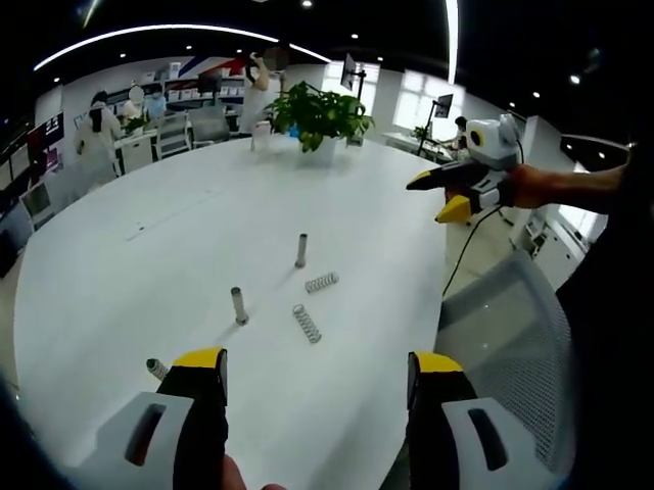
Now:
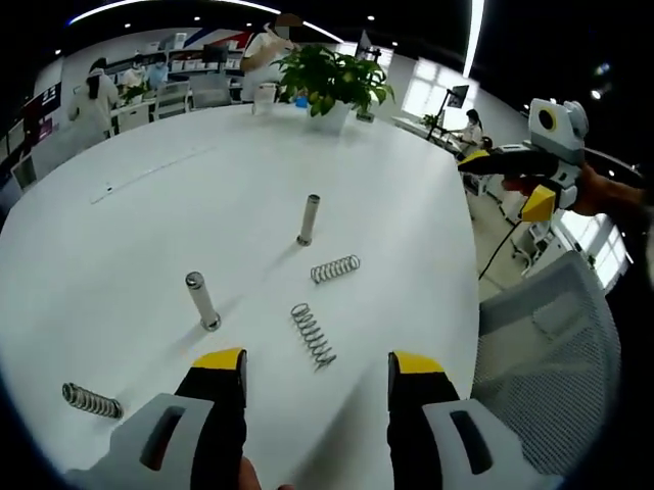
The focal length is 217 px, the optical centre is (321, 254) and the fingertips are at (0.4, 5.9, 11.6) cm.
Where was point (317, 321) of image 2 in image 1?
[310, 316]
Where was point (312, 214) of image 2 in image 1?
[303, 247]
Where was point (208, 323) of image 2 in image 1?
[241, 319]
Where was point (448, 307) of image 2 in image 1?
[409, 307]
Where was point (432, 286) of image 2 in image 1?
[397, 292]
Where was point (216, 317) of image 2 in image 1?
[245, 316]
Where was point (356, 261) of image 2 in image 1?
[336, 276]
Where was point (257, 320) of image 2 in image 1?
[271, 317]
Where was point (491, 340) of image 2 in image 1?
[448, 334]
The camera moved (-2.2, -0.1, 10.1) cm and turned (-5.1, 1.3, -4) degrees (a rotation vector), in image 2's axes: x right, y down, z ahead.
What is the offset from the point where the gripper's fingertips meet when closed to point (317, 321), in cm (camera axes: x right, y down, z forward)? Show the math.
Same point in image 1: (310, 316)
Lens distortion: small
Without the rotation = (310, 316) rotated by (5.1, -1.3, 4) degrees = (302, 295)
Parallax in y = 295 − 321 = -26 px
Pixels from centre = 295 − 254 = 41 px
Depth = (focal length × move down − pixels from centre × move ahead) / parallax = (217 × (-0.1) − 41 × 10.1) / (-26) = (-21.7 − 414.1) / (-26) = -435.8 / (-26) = 16.8 cm
Right of the camera = (x − centre x) × depth / focal length = (317 − 321) × 16.8 / 217 = -0.3 cm
Down from the camera = (y − centre y) × depth / focal length = (321 − 254) × 16.8 / 217 = 5.2 cm
Offset = (right, down, depth) − fingertips = (-0.3, 5.2, 16.8) − (0.4, 5.9, 11.6) = (-0.7, -0.7, 5.2) cm
Between the fingers? no
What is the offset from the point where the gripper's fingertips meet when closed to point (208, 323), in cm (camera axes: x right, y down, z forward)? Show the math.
Same point in image 1: (241, 319)
Lens distortion: noticeable, but triangulation still works here
Without the rotation = (241, 319) rotated by (5.1, -1.3, 4) degrees = (233, 293)
Parallax in y = 293 − 323 = -30 px
Pixels from centre = 293 − 254 = 39 px
Depth = (focal length × move down − pixels from centre × move ahead) / parallax = (217 × (-0.1) − 39 × 10.1) / (-30) = (-21.7 − 393.9) / (-30) = -415.6 / (-30) = 13.9 cm
Right of the camera ≈ -8.3 cm
Down from the camera ≈ 5.1 cm
Offset = (right, down, depth) − fingertips = (-8.3, 5.1, 13.9) − (0.4, 5.9, 11.6) = (-8.7, -0.8, 2.3) cm
Between the fingers? no
